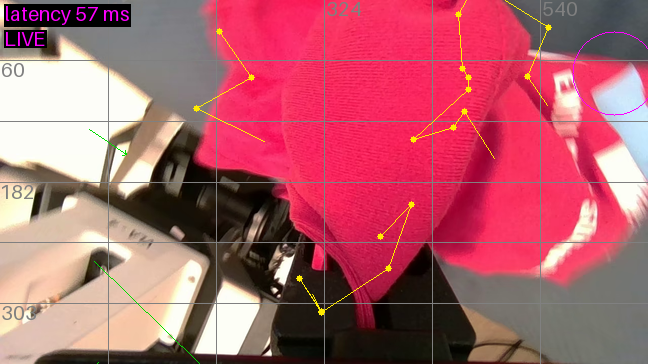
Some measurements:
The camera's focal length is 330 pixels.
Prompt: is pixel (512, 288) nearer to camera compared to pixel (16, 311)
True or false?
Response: true

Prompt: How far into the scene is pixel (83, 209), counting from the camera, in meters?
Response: roughly 0.412 m

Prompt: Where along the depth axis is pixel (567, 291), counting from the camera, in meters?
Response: roughly 0.261 m

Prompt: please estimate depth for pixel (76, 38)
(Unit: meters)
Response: roughly 0.285 m

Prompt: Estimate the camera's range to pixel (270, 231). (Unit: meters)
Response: roughly 0.819 m

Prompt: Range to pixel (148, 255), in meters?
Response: roughly 0.383 m

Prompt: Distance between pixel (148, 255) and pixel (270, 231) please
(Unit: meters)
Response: roughly 0.444 m

